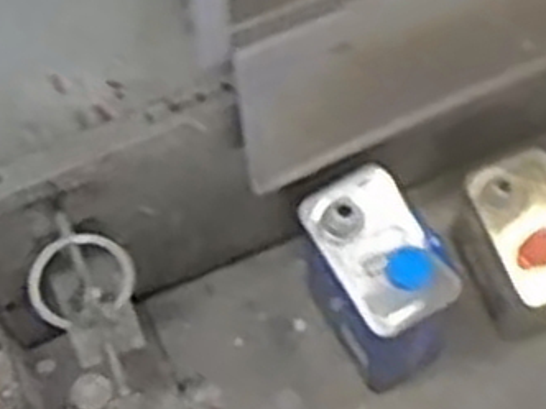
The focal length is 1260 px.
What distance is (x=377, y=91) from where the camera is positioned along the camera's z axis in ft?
3.987

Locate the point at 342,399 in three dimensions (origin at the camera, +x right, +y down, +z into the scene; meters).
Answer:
(0.085, 0.238, 1.528)

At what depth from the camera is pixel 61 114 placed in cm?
112.2

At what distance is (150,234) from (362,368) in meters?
0.319

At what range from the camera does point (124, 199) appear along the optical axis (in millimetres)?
1336

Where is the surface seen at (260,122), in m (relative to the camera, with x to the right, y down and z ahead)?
(-0.011, -0.076, 1.184)

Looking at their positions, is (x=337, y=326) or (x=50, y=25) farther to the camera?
(x=337, y=326)

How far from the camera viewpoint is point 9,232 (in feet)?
4.212

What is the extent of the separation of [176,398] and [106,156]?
480 mm

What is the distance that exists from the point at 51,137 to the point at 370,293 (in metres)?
0.374

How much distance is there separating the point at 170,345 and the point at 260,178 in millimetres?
392

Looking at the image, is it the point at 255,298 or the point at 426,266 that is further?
the point at 255,298

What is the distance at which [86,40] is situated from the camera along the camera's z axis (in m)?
1.033

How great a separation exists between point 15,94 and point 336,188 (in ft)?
1.350

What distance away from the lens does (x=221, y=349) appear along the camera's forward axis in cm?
156.5

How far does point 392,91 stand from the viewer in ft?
4.031

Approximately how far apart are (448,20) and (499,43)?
0.292ft

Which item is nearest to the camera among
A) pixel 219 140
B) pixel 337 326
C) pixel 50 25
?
pixel 50 25

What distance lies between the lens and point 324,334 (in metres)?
1.546

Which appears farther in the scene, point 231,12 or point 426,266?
point 426,266

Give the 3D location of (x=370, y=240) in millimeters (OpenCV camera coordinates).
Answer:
(102, 38, 1317)

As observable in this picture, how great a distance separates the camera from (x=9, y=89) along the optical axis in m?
1.043

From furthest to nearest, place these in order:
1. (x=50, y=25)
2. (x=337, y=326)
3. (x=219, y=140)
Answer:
(x=337, y=326) > (x=219, y=140) > (x=50, y=25)
